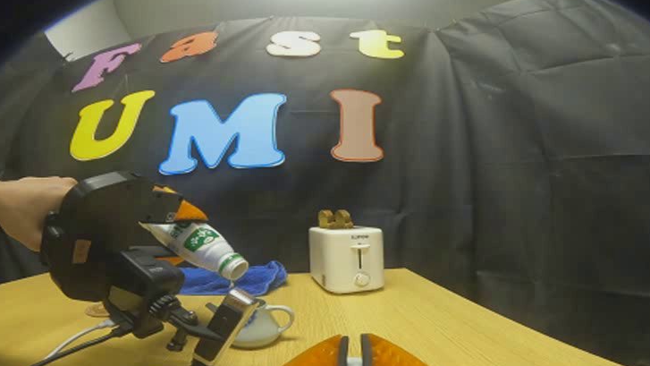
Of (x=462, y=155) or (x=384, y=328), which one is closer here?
(x=384, y=328)

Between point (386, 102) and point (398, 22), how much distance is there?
0.60 m

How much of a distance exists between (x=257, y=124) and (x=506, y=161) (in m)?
0.67

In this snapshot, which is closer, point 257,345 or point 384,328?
point 257,345

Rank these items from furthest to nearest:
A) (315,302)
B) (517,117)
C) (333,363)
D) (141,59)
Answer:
1. (141,59)
2. (517,117)
3. (315,302)
4. (333,363)

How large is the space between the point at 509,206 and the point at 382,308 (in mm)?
426

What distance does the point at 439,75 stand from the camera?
889 millimetres

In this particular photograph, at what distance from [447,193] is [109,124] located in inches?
42.67

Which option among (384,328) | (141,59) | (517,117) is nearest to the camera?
(384,328)

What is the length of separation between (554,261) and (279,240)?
2.255 feet

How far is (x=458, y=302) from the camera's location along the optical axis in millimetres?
412

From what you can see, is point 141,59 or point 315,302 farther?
point 141,59

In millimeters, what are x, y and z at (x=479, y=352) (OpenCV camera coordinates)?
(173, 203, 226)

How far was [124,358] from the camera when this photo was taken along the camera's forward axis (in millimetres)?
212

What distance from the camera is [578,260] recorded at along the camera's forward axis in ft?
1.30

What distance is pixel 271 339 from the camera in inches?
11.60

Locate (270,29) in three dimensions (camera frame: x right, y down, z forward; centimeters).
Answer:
(-22.1, -72.4, 98.8)

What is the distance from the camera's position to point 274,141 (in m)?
0.78

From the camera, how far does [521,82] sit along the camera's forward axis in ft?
2.03

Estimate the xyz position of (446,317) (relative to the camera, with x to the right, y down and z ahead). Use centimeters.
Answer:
(18.4, 22.1, 35.2)

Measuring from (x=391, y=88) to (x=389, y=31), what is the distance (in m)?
0.41

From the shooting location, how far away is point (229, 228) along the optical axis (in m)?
0.72

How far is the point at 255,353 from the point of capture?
0.27 metres
